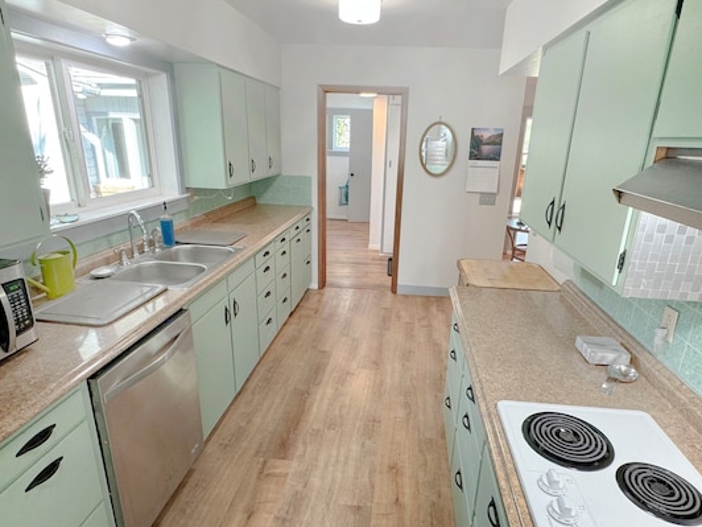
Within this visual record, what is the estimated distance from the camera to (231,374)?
2.56m

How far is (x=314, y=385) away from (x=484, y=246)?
248cm

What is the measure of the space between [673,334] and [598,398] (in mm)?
343

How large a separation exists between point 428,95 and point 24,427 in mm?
3974

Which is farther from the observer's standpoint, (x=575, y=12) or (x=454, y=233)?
(x=454, y=233)

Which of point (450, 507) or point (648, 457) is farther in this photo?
point (450, 507)

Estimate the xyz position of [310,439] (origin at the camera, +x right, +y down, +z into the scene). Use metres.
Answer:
(-0.24, 1.05, 2.39)

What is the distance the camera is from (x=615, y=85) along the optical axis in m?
1.17

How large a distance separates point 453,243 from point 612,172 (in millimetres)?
3257

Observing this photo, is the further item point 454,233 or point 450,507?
point 454,233

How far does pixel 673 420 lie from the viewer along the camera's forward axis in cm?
116

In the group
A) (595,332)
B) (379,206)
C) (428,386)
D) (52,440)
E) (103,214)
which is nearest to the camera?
(52,440)

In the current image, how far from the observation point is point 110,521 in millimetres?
1548

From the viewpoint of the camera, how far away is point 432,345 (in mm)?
3518

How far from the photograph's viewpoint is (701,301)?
3.79ft

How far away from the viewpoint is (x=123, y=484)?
1575 mm

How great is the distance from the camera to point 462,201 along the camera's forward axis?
4.27m

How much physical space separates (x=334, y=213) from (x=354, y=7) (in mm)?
6016

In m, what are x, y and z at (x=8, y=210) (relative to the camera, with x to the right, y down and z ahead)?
(-1.14, -0.17, 1.41)

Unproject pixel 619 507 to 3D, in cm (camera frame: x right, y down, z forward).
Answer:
(61, 55, 86)

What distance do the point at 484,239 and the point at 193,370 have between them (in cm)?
330

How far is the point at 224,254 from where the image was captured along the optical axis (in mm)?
2709

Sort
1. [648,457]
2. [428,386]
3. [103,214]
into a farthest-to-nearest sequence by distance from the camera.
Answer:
[428,386] > [103,214] > [648,457]
